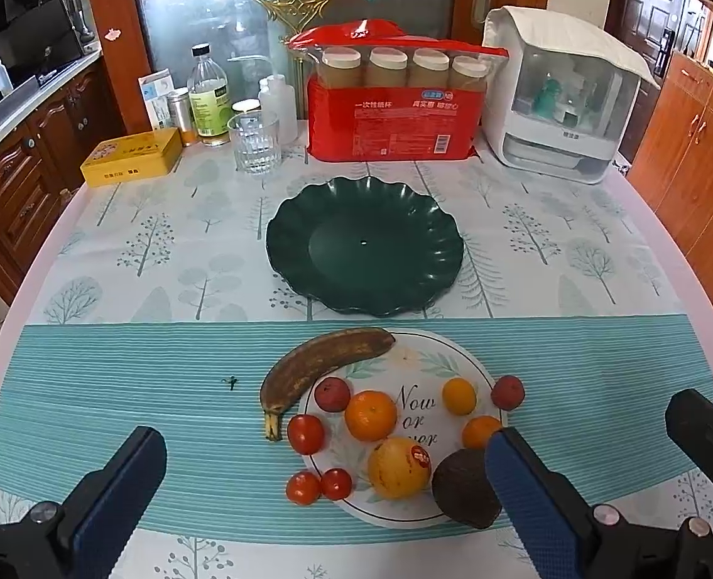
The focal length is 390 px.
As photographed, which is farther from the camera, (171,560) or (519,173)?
(519,173)

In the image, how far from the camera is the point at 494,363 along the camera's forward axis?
39.1 centimetres

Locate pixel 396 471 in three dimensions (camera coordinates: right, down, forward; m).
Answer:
(0.032, 0.136, 0.267)

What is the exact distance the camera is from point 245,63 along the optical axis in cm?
58.9

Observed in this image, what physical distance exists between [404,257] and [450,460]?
0.849 ft

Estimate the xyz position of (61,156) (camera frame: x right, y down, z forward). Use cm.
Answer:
(-132.8, -65.6, 131.8)

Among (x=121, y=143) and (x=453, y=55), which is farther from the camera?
(x=121, y=143)

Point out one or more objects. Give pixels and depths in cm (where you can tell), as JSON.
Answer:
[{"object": "dark green plate", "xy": [365, 245], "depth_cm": 48.3}, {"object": "white round mat", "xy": [475, 365], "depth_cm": 38.9}, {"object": "glass", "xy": [255, 145]}, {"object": "avocado", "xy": [466, 490], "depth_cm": 26.0}, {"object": "brown banana", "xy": [318, 371], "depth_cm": 35.1}, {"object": "tangerine", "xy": [370, 415], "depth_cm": 31.3}]

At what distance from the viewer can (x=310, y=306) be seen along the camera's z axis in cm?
42.7

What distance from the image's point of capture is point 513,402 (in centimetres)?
34.0

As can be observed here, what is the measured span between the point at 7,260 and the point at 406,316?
138.9cm

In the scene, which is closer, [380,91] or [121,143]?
[380,91]

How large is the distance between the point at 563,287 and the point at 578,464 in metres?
0.236

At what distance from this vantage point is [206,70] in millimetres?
563

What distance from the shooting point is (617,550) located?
52mm

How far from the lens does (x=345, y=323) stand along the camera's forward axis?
1.359 feet

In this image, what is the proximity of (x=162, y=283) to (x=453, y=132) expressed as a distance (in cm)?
50.1

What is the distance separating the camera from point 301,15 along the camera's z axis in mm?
593
